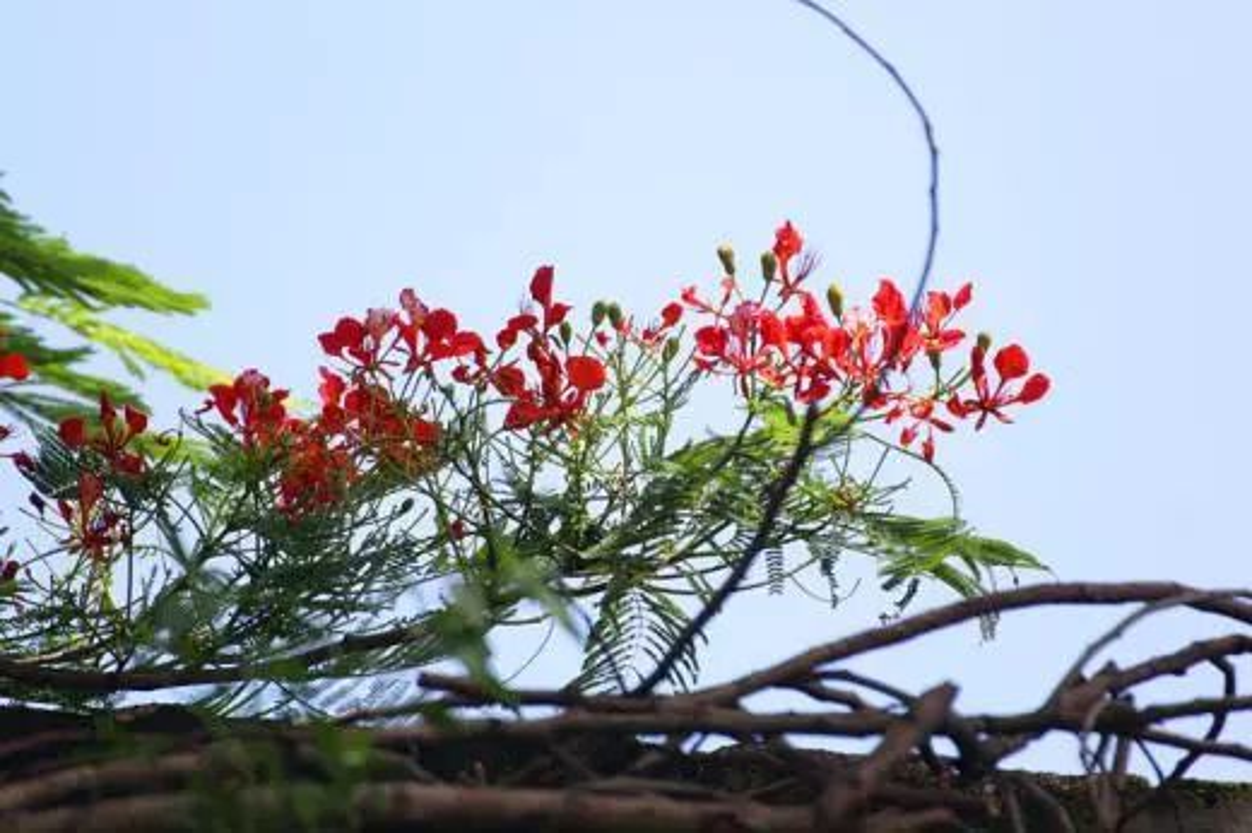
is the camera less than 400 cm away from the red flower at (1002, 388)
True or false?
true

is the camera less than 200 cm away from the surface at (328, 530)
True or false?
false

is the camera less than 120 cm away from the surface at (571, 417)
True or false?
false

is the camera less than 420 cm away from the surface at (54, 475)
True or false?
true

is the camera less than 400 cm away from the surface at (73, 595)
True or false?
true

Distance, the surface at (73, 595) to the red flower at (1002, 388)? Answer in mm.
around 837 mm

